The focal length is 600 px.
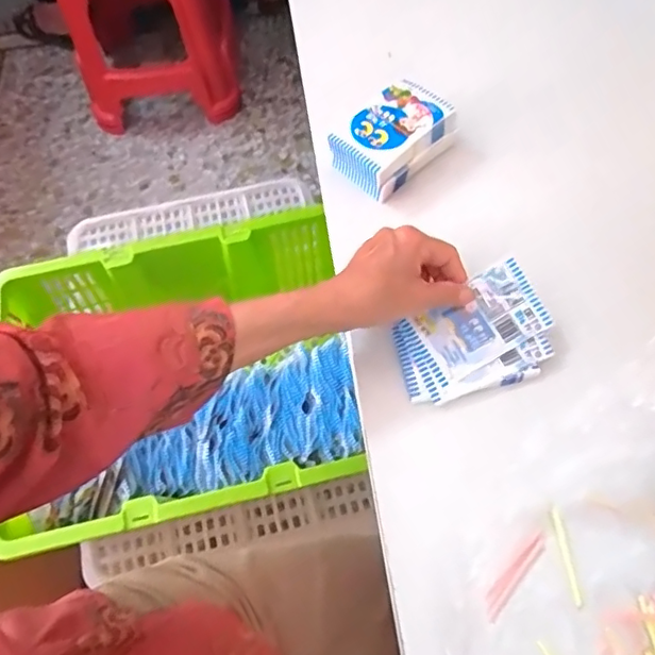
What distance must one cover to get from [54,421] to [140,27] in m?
1.530

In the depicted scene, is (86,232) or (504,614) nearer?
(504,614)

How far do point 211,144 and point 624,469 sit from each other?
50.42 inches

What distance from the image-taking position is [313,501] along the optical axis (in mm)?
795

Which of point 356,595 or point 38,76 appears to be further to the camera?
point 38,76

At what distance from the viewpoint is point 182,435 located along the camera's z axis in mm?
740

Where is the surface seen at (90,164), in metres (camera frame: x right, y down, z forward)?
(-0.565, -0.390, 1.431)

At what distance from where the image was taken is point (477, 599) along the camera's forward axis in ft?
1.322

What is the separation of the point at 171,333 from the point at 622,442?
0.965 feet

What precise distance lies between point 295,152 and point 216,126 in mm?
207

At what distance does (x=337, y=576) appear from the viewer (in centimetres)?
52.8

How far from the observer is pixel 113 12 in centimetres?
154.9

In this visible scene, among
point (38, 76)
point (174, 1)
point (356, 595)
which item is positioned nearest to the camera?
point (356, 595)

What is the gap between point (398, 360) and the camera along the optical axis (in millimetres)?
481

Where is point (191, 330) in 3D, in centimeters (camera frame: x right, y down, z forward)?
(-8.8, 0.2, 39.1)

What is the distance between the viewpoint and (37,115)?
150.5cm

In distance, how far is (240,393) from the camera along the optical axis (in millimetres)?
756

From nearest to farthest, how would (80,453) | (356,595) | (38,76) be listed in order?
(80,453), (356,595), (38,76)

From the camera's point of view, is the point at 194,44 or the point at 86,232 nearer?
the point at 86,232

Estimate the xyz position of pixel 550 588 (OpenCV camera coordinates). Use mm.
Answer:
(151, 177, 407)

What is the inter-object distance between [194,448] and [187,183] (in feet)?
2.823

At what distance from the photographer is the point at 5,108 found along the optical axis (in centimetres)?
146.2

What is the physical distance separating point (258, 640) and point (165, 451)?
1.027 ft
